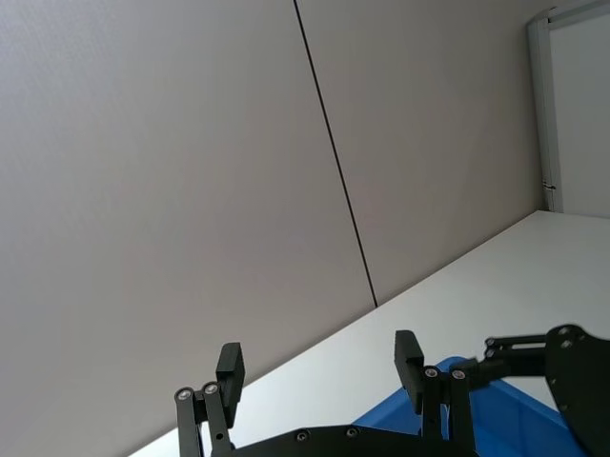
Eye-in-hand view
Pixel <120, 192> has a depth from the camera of 16.3 inches.
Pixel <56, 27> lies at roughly 14.4 inches from the camera.
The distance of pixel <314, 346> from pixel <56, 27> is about 19.6 inches.
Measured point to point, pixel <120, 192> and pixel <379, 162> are 14.0 inches apart.
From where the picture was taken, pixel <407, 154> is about 23.2 inches away.
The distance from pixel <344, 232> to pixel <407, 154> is 6.4 inches.
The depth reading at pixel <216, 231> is 18.5 inches.
